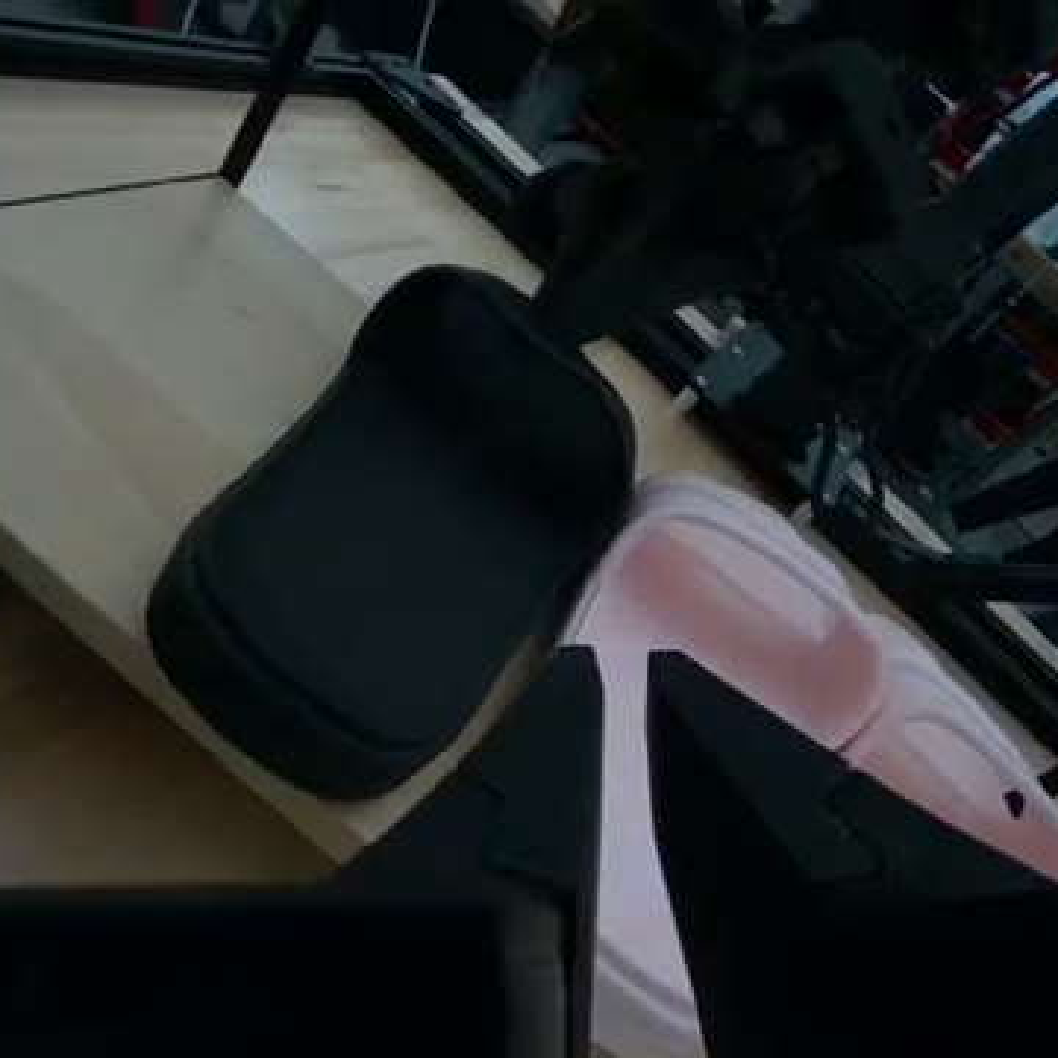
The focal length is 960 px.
From this vantage point, how far off is the black slide at x=362, y=583? No need to be exact.
about 227 millimetres
Width of the black slide at x=362, y=583 greater than 100 millimetres?
no
